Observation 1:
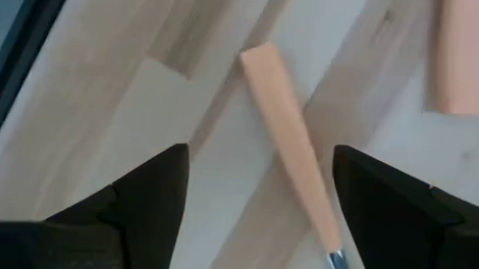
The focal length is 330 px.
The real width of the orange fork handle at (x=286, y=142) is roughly 18 millimetres.
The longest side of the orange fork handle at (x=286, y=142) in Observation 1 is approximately 114 millimetres.
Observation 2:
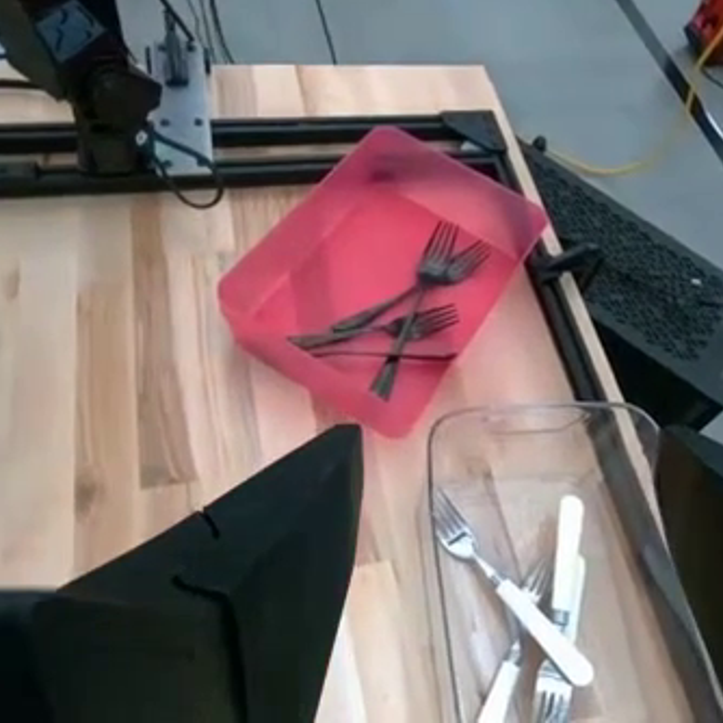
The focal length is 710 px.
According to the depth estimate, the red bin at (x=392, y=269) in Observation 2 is 656 millimetres from the camera.
